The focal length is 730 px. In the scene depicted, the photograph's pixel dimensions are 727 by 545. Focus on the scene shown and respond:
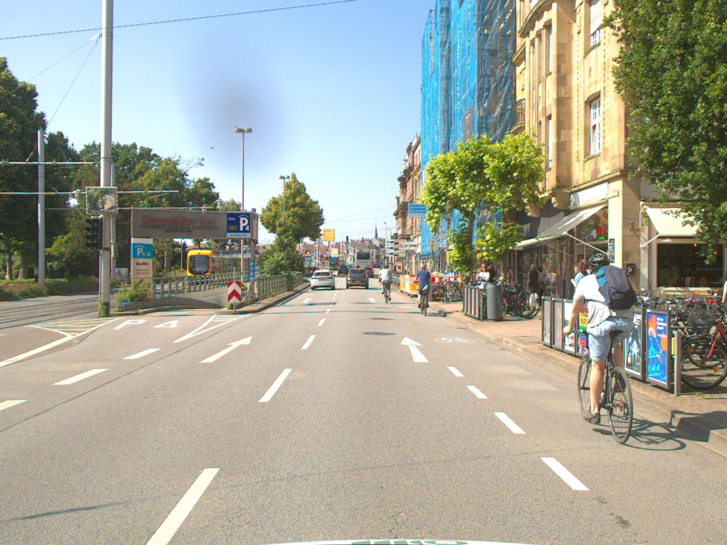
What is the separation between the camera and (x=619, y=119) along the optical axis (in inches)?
903

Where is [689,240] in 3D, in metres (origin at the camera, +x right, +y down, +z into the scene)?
(10.14, -0.94, 22.72)

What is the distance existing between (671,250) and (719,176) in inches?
379

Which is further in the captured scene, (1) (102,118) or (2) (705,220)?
(1) (102,118)

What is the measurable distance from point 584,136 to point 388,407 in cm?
2099

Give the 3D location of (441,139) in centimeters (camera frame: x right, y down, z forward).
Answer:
(483, -786, 4523)

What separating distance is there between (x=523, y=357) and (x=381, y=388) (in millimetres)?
4881

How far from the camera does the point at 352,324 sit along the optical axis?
20.9m

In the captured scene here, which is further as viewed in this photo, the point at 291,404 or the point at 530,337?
the point at 530,337

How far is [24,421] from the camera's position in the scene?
8.11 meters

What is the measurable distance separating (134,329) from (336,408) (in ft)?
45.9

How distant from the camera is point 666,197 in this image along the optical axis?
66.7ft

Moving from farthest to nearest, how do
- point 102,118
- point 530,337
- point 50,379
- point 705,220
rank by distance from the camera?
point 102,118 → point 705,220 → point 530,337 → point 50,379

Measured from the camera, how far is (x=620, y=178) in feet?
74.7

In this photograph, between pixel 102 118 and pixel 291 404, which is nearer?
pixel 291 404

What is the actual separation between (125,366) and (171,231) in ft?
66.2

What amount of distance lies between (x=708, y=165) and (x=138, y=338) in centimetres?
1476

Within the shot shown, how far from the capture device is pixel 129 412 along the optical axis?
842 cm

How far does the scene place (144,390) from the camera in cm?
986

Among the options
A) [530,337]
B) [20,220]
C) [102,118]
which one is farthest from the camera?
[20,220]

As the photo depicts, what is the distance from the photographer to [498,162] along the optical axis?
2432cm

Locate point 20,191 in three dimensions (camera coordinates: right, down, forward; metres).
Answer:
(-22.67, -5.09, 48.66)

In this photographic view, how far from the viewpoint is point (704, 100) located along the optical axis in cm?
1789
